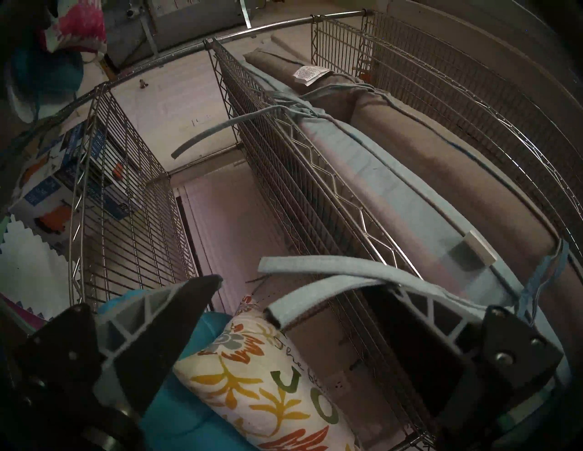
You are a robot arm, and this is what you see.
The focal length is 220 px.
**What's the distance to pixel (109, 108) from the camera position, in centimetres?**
55.3 cm.

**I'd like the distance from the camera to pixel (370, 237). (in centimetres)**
24.4 cm.

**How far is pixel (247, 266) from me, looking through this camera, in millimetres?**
855 mm.

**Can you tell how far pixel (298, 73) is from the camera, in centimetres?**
44.6 cm.

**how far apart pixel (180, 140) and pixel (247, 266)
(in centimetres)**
79.0 cm.

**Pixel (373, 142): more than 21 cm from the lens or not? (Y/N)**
Y.

